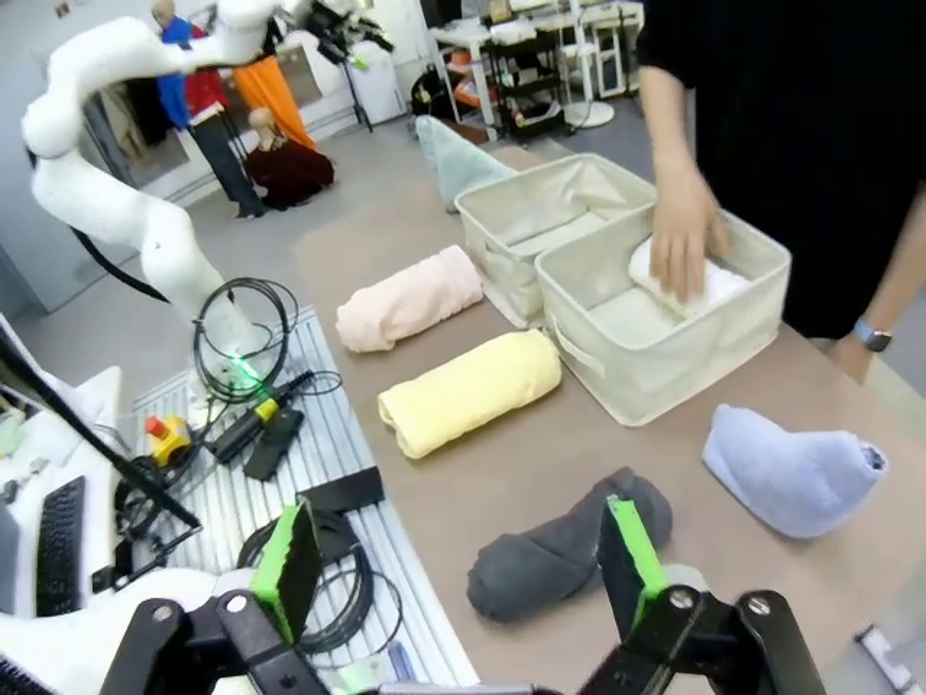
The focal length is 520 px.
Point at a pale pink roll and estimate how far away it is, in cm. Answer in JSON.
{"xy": [436, 288], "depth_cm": 78.5}
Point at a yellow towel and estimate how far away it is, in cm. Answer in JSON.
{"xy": [502, 375], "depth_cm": 63.4}
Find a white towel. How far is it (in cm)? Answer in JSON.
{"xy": [721, 278], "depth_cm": 64.6}
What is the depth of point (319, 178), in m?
3.30
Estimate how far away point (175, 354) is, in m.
2.52
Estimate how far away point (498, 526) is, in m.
0.57
